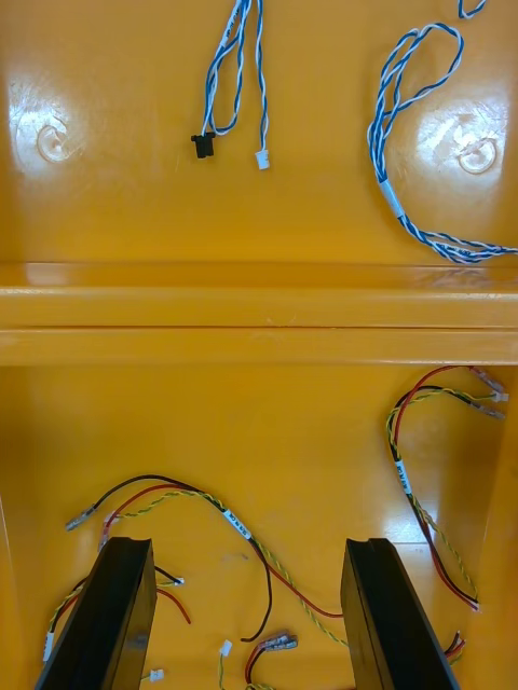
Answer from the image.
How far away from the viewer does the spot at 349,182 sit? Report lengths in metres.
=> Approximately 0.210 metres
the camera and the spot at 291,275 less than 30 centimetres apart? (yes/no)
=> Yes
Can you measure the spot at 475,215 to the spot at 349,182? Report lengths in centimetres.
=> Approximately 6.8 centimetres
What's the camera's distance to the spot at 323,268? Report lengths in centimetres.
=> Approximately 21.5 centimetres
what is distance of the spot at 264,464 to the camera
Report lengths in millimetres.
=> Approximately 249 millimetres
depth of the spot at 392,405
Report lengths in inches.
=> Approximately 9.5 inches
